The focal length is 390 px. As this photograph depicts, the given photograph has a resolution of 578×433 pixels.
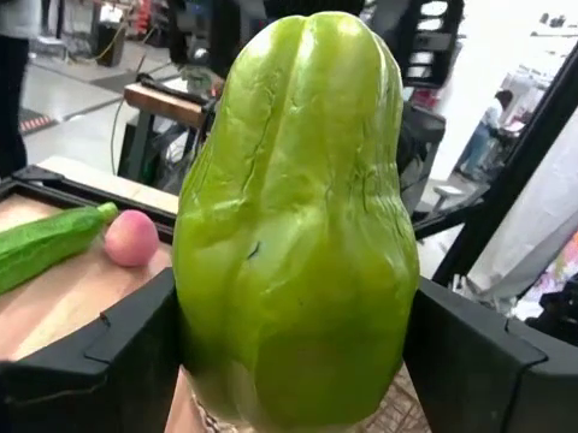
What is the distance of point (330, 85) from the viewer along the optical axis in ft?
0.295

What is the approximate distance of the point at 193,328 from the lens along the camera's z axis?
8.9 cm

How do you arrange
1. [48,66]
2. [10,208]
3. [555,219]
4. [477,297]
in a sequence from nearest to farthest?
[10,208] → [555,219] → [477,297] → [48,66]

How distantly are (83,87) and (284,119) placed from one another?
4.996 metres

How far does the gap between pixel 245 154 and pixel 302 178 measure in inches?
0.61

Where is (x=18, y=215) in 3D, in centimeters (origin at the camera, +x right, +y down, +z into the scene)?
(-41.2, -0.1, 56.2)

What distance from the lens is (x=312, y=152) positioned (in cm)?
8.7

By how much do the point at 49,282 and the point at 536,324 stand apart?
0.823 metres

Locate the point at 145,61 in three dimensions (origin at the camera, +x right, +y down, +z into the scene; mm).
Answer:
(-2067, -2219, 5448)

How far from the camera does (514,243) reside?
283.4 centimetres

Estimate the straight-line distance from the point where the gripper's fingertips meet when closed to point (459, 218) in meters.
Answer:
0.571

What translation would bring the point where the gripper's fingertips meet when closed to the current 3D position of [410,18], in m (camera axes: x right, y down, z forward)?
(0.074, -0.145, 0.141)

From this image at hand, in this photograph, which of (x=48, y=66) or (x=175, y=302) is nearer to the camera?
(x=175, y=302)

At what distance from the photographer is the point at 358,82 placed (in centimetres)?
9.2

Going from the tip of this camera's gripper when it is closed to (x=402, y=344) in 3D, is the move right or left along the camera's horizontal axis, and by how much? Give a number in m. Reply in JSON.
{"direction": "right", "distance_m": 0.024}

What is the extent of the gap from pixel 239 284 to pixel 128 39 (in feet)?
20.496

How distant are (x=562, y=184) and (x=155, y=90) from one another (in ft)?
8.321

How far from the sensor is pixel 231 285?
84 mm

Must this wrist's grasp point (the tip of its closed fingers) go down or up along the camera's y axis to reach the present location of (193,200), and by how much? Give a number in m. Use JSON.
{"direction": "up", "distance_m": 0.024}

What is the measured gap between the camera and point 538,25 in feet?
14.660

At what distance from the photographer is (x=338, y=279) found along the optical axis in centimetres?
8.1

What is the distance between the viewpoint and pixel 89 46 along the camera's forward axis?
508.5cm

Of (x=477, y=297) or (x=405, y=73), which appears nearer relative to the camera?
(x=405, y=73)

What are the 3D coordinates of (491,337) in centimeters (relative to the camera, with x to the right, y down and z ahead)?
(3.5, 2.1, 6.9)

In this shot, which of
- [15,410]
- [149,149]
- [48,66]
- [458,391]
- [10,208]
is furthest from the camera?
[48,66]

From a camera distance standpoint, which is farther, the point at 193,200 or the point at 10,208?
the point at 10,208

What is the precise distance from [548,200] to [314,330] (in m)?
3.100
